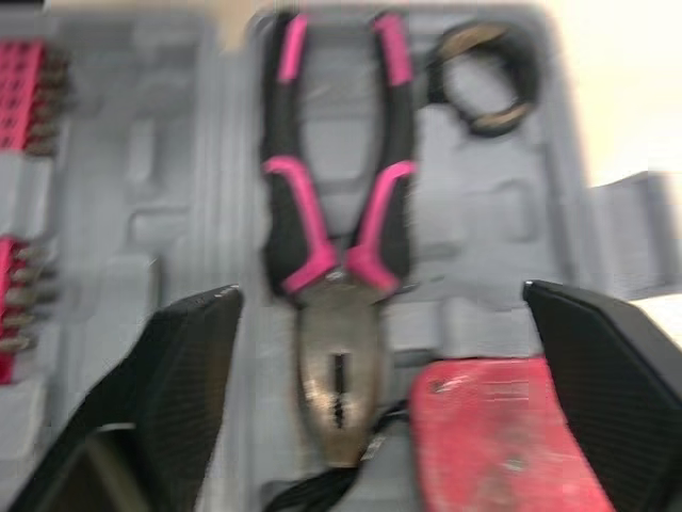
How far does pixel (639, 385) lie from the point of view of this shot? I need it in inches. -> 2.4
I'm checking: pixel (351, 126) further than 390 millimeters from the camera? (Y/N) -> N
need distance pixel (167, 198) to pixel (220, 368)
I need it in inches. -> 3.4
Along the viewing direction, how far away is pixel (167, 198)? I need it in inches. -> 5.9
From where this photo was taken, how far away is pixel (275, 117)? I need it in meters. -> 0.145
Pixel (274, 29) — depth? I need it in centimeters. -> 15.5
